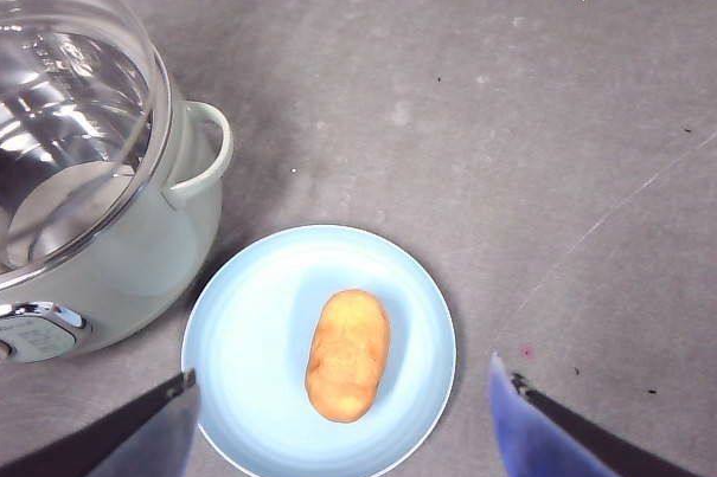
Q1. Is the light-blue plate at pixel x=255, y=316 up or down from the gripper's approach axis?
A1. down

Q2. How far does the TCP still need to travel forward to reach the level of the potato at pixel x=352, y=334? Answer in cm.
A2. 20 cm

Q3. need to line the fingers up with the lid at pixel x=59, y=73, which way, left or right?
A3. left

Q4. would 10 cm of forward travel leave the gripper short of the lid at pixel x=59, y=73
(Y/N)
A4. Y

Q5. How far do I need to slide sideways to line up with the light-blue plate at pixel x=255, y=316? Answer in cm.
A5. 7 cm left

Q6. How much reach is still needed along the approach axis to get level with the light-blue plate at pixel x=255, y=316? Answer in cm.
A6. 26 cm

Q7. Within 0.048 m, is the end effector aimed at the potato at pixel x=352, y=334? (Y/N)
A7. N

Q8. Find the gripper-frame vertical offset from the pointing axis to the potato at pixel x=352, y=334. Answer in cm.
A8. 9 cm down

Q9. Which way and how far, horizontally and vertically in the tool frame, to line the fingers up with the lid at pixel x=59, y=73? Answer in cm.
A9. 22 cm left; 7 cm up

